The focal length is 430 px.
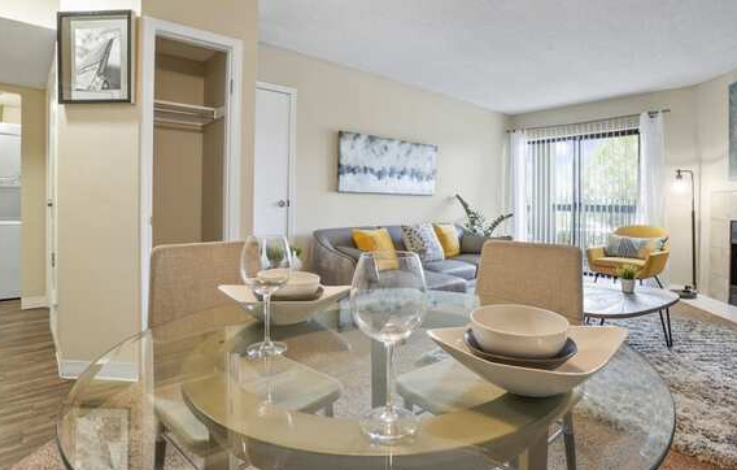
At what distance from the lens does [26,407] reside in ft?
7.54

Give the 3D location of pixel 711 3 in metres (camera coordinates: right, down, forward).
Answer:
(2.42, -1.63, 2.89)

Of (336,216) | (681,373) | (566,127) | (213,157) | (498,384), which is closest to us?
(498,384)

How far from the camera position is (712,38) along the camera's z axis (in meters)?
3.52

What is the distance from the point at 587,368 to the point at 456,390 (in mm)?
281

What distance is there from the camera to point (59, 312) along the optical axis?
2.72 metres

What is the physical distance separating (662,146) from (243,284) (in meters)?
5.65

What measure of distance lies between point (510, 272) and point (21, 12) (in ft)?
11.0

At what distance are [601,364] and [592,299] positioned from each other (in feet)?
9.23

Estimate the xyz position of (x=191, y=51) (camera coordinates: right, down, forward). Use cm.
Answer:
(-130, -136, 320)

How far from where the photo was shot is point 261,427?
2.32ft

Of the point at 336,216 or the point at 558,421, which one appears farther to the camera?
the point at 336,216

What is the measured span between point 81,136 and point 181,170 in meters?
0.80

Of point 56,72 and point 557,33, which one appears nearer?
point 56,72

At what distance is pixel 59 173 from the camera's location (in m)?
2.67

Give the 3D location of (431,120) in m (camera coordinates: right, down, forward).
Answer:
(0.82, -1.48, 5.47)

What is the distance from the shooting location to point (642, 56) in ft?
13.0

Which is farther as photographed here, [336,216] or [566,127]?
[566,127]

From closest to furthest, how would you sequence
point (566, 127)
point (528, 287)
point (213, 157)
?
point (528, 287)
point (213, 157)
point (566, 127)

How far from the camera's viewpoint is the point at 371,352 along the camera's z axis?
1165 mm

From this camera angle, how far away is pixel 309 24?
3438mm

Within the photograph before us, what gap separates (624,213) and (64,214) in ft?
19.7

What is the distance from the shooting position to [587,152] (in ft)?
19.3
